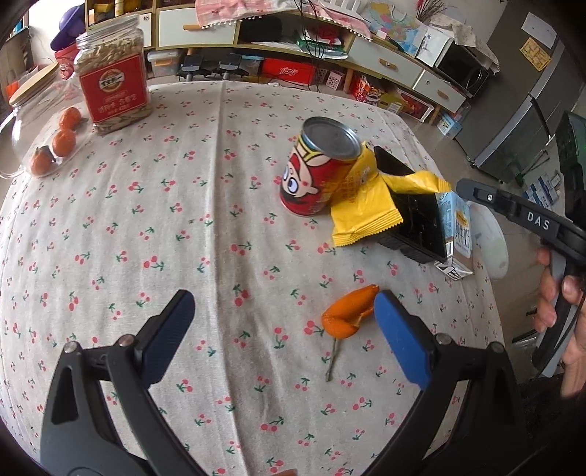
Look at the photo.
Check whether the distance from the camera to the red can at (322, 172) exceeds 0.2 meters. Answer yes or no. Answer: No
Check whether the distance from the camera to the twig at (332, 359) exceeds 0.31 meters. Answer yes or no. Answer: No
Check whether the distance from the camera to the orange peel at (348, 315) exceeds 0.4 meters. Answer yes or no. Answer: No
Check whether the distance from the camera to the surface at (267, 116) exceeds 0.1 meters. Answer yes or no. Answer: Yes
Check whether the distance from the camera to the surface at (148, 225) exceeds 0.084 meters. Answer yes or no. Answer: Yes
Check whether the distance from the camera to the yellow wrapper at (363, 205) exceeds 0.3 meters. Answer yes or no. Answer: No
